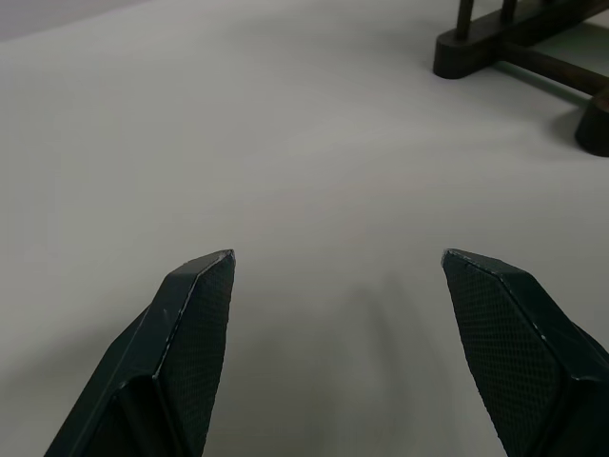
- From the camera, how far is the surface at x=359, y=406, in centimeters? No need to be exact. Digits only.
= 11
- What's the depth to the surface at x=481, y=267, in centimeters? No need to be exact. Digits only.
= 8
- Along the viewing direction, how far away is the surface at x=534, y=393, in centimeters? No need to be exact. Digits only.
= 6
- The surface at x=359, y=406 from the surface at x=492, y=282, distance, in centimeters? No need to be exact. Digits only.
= 6
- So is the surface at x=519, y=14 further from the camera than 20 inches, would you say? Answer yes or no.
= no
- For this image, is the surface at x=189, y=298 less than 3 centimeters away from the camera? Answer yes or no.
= no
